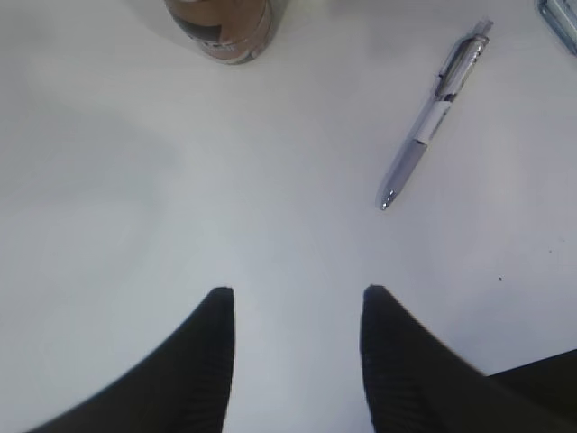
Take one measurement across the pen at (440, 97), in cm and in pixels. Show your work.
True size ≈ 14.3 cm
Opposite edges: (382, 198), (485, 20)
Size in the image = √((485 − 382)² + (198 − 20)²) = 206 px
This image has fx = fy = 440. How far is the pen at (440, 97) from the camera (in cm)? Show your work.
Depth = focal length × true size ÷ size in the image = 440 × 14.3 ÷ 206 = 30.5 cm
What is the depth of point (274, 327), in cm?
34.5
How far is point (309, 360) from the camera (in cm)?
34.6
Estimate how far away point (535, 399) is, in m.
0.34
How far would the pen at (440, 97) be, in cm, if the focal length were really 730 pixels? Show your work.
Depth = focal length × true size ÷ size in the image = 730 × 14.3 ÷ 206 = 50.7 cm
